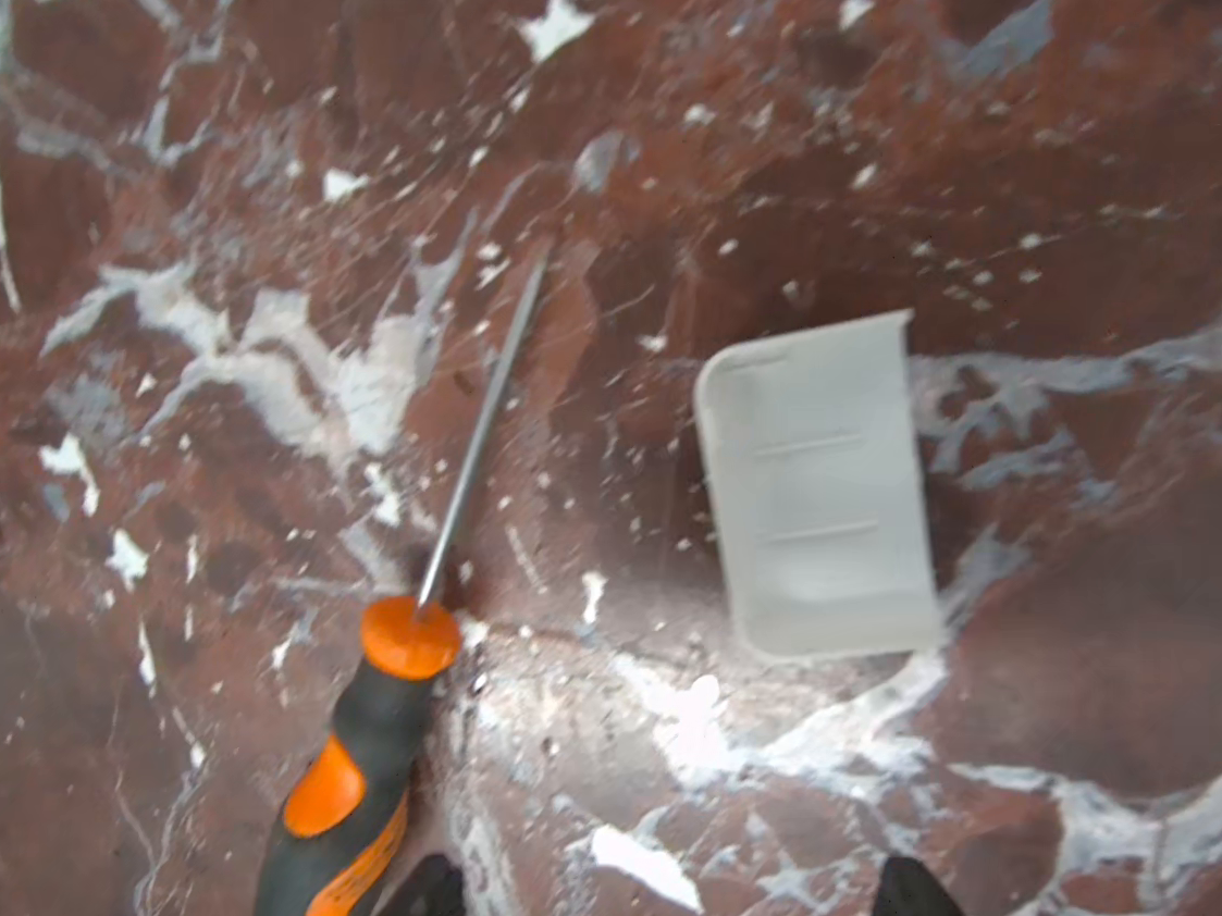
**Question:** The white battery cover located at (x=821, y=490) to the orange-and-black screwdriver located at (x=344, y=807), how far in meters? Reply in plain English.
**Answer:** The white battery cover located at (x=821, y=490) and the orange-and-black screwdriver located at (x=344, y=807) are 0.109m apart.

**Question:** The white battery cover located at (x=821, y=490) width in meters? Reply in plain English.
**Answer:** The physical width of the white battery cover located at (x=821, y=490) comes out to 0.039m.

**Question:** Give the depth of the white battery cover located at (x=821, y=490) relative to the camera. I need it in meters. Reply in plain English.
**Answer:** Seen from the camera, the white battery cover located at (x=821, y=490) lies at a depth of 0.134m.

